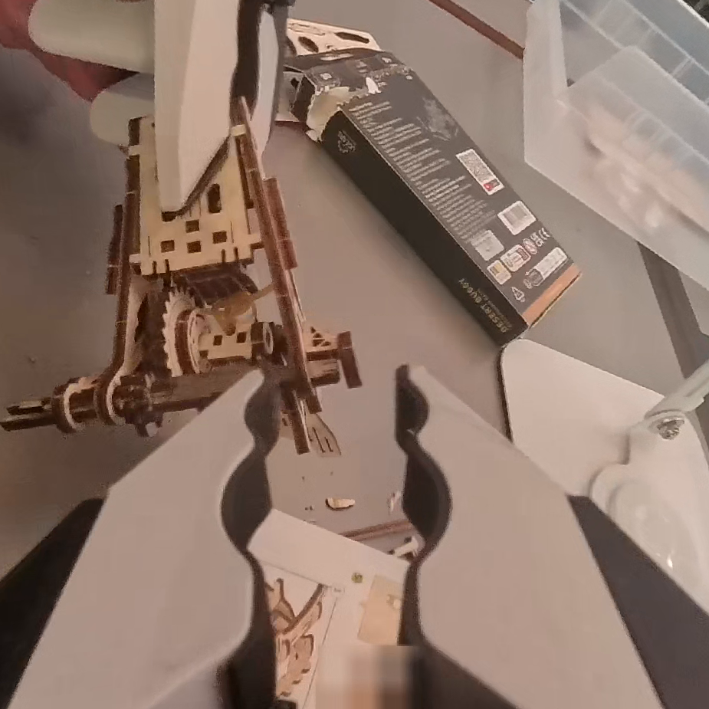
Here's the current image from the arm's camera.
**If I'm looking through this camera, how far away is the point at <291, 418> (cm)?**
16.5 centimetres

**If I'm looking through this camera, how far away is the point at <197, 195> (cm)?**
17.4 centimetres

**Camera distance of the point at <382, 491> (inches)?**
10.1 inches

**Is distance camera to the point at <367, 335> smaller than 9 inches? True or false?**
false

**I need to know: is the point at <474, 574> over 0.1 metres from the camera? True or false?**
false

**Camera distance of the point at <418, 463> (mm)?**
102 millimetres

